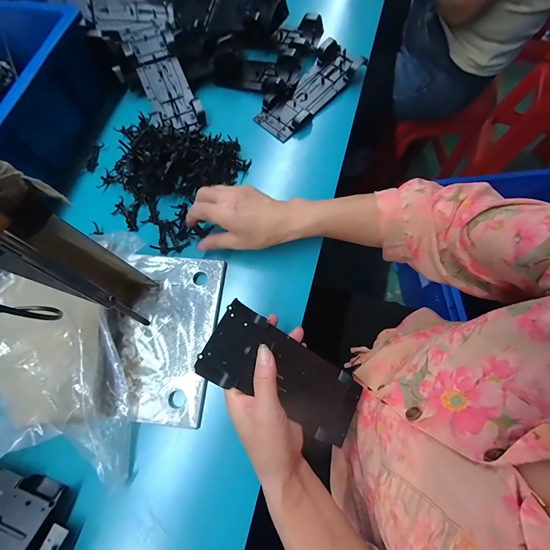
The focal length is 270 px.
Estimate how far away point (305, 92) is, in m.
0.43
